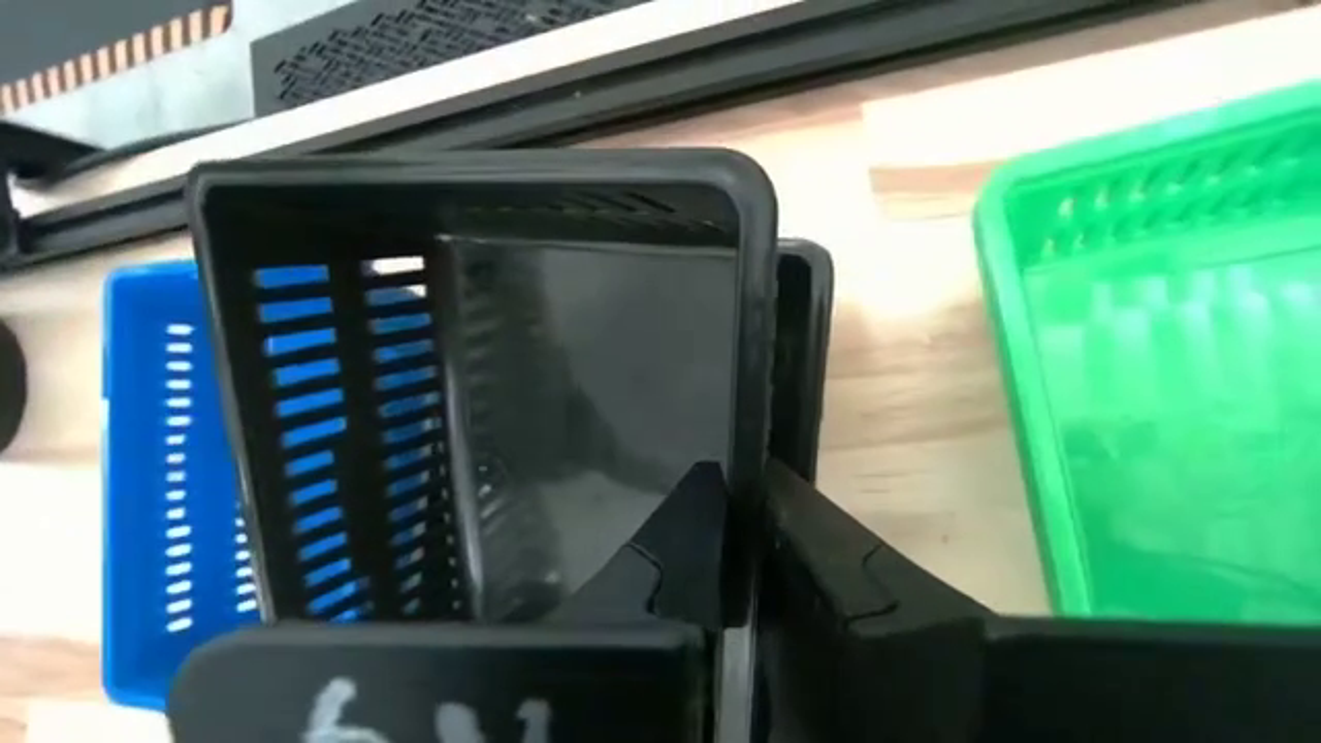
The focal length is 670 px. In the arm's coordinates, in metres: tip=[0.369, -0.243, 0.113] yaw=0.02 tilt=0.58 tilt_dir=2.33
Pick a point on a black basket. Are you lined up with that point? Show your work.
Black basket: at (486, 382)
Spot straight below the gripper: (849, 450)
Gap right in the picture ≈ -0.073 m
Gap up in the picture ≈ 0.019 m
Picture right, in the arm's axes = (cos(yaw), sin(yaw)) = (cos(0.02), sin(0.02)) = (1.000, 0.020)
Picture up, in the arm's axes = (-sin(yaw), cos(yaw)) = (-0.020, 1.000)
Move = gap right × picture right + gap up × picture up = -0.073 × (1.000, 0.020) + 0.019 × (-0.020, 1.000) = (-0.073, 0.018) m
Goal = tip + move = (0.369, -0.243) + (-0.073, 0.018) = (0.296, -0.225) m
Length of the move = √((-0.073)² + 0.018²) = 0.075 m
Lined up (within 0.02 m)? 0.075 ≥ 0.02, so no
